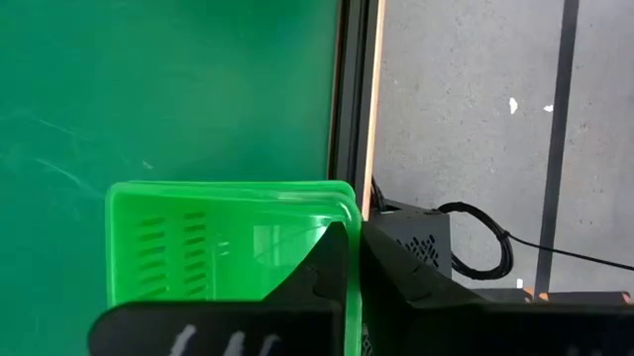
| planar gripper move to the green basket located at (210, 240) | Left: 0.072 m, down: 0.041 m. |
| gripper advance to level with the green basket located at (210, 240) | 0.064 m. |
